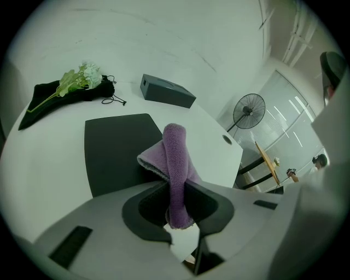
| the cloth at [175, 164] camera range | 97 mm |
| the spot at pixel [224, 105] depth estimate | 1390 mm |
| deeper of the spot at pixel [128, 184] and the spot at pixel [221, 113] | the spot at pixel [221, 113] |
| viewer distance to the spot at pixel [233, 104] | 1676 mm |
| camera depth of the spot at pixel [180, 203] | 87 mm |
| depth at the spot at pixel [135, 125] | 167 mm |
